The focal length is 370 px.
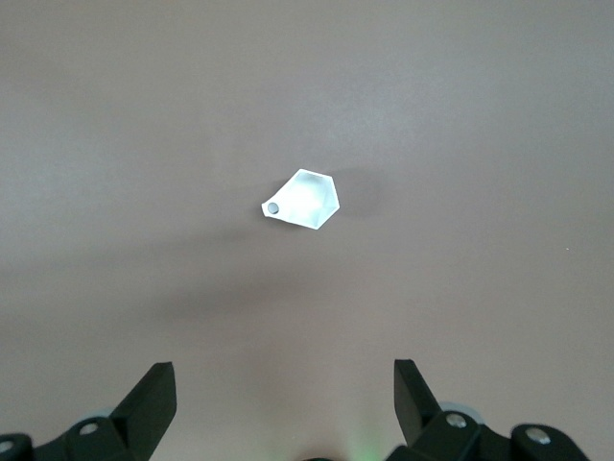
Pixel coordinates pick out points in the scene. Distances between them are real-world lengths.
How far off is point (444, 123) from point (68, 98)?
0.606m

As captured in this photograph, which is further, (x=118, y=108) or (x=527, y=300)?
(x=527, y=300)

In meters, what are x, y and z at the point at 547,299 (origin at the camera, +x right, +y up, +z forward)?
(0.413, -0.116, 0.639)

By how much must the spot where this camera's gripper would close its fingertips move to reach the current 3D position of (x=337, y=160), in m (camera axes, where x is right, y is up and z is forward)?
(0.056, 0.175, 0.440)

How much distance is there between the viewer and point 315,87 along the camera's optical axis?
1.910ft

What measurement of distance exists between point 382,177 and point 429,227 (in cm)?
11.6

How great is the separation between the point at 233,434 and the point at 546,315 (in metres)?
0.614

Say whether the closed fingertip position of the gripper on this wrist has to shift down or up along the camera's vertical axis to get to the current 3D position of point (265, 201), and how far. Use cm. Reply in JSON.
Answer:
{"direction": "up", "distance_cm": 11.1}

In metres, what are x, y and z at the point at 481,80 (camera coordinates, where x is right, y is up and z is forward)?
(0.267, 0.236, 0.573)

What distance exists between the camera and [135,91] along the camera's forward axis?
1.937 feet

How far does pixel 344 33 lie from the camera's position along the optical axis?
565mm

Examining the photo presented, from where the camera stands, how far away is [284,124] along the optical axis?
594mm

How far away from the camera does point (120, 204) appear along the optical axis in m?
0.626

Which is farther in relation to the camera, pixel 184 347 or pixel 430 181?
pixel 184 347

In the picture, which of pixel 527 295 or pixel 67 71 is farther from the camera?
pixel 527 295

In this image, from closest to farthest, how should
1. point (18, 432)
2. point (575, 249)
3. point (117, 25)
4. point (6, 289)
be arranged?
1. point (117, 25)
2. point (575, 249)
3. point (6, 289)
4. point (18, 432)

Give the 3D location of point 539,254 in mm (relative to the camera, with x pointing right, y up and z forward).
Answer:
(390, -39, 624)

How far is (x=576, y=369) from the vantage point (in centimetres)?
66.3

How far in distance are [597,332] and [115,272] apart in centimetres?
85.5

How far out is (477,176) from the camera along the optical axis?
60.2cm

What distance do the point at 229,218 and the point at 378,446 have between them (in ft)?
1.684

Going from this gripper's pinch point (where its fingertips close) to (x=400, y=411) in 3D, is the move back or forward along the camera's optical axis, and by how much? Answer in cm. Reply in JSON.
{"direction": "back", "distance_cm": 2.7}

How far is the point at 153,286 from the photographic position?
0.653 m

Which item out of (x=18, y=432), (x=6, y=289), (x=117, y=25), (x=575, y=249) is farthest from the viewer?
(x=18, y=432)

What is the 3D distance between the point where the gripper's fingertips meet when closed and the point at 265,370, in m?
0.555

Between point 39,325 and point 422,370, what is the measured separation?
0.703 m

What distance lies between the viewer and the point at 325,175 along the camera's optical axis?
1.985 feet
